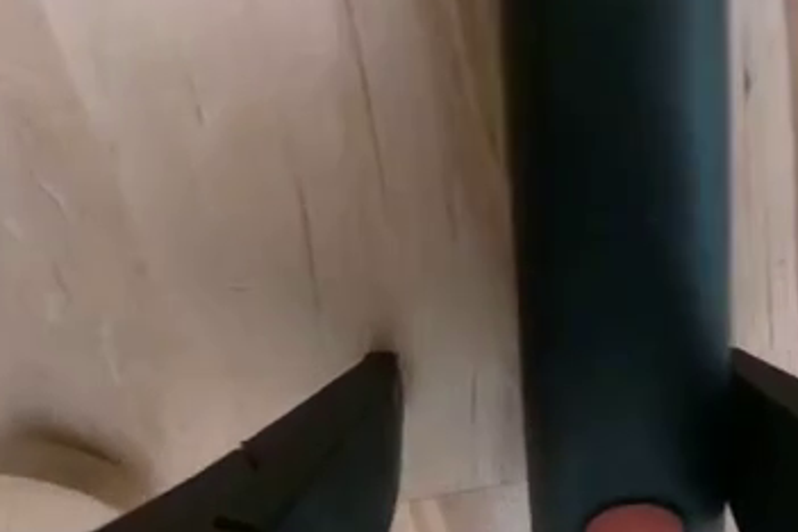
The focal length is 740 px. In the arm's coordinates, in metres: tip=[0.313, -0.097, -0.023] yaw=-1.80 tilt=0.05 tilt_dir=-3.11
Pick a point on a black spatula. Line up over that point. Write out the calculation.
Black spatula: pixel (614, 296)
Spot straight below the gripper: (567, 377)
Gap right in the picture ≈ 0.002 m
Gap up in the picture ≈ 0.024 m
Picture right, in the arm's axes = (cos(yaw), sin(yaw)) = (cos(-1.80), sin(-1.80)) = (-0.227, -0.974)
Picture up, in the arm's axes = (-sin(yaw), cos(yaw)) = (0.974, -0.227)
Move = gap right × picture right + gap up × picture up = 0.002 × (-0.227, -0.974) + 0.024 × (0.974, -0.227) = (0.023, -0.007) m
New position = tip + move = (0.313, -0.097) + (0.023, -0.007) = (0.336, -0.104) m
Distance to move = √(0.023² + (-0.007)²) = 0.024 m
Lined up before moving (within 0.02 m)? 0.024 ≥ 0.02, so no
